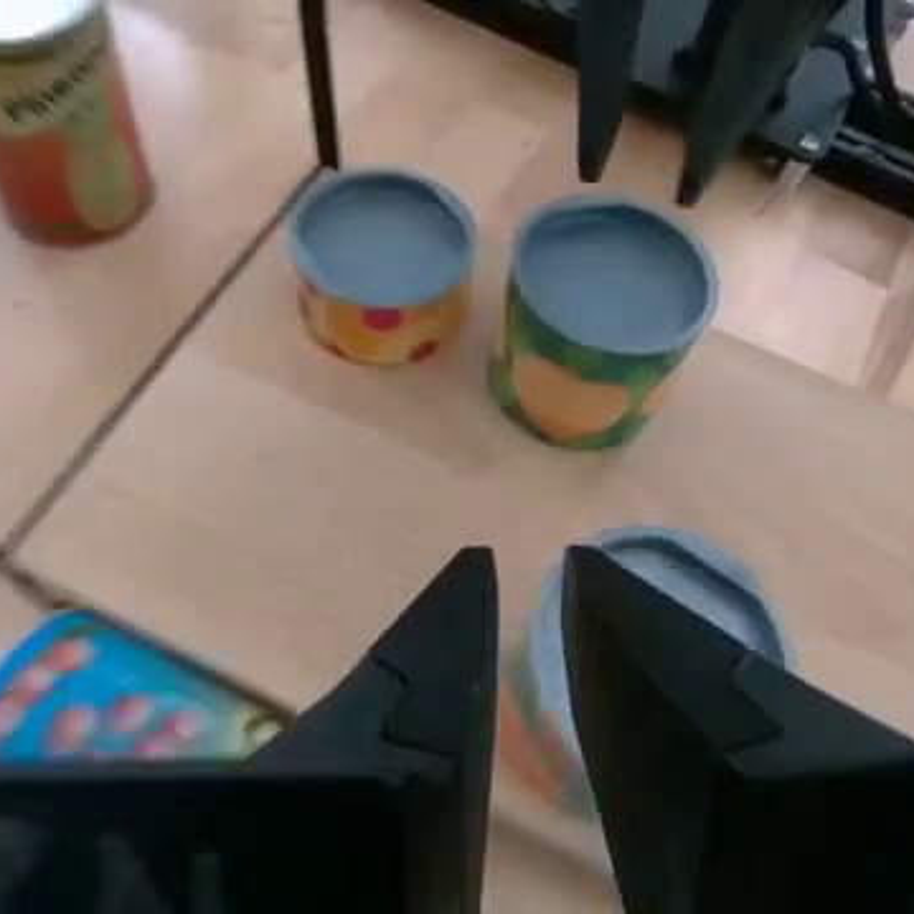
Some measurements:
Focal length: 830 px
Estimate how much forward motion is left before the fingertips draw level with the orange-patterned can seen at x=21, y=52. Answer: Roughly 21.8 centimeters
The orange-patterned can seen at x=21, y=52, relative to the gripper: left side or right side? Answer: Left
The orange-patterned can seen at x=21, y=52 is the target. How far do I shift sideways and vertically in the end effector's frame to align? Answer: Left: 16.2 centimeters / up: 8.7 centimeters
